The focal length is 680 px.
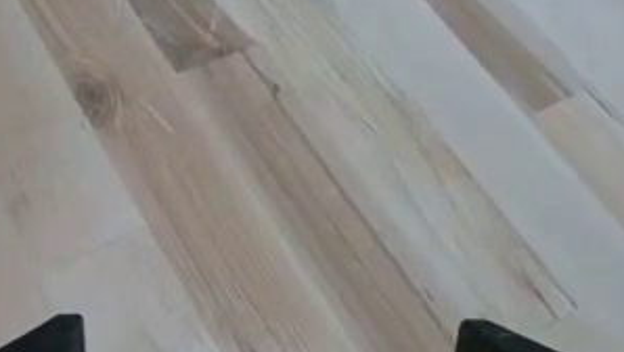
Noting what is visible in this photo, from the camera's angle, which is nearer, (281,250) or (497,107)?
(281,250)

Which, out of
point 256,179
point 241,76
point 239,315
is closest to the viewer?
point 239,315

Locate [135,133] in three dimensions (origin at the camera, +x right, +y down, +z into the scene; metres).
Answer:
(-0.071, -0.017, 0.268)

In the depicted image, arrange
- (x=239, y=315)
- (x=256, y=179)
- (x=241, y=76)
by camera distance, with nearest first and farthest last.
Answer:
(x=239, y=315)
(x=256, y=179)
(x=241, y=76)

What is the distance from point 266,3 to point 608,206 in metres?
0.17

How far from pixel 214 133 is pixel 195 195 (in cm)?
3.1

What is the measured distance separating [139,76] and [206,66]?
29 millimetres

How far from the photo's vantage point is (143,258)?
24.0cm

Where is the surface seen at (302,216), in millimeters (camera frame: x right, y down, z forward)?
(-4, 16, 266)

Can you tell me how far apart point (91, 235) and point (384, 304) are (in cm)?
11.1

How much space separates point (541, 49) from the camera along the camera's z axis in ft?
1.14

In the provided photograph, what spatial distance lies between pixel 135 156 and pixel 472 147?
143 mm

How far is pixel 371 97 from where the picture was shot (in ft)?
1.01

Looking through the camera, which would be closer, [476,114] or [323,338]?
[323,338]

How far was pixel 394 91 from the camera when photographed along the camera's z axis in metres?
0.31

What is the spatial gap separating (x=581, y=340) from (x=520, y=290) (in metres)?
0.03

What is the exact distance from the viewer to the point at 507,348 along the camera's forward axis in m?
0.10

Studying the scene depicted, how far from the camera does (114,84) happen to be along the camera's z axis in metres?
0.28

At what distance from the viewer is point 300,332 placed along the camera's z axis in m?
0.24

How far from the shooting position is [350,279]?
25.7 cm

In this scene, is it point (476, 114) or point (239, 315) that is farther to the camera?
point (476, 114)

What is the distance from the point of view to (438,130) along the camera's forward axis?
30.6cm

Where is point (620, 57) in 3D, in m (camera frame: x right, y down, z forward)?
(0.147, -0.056, 0.358)
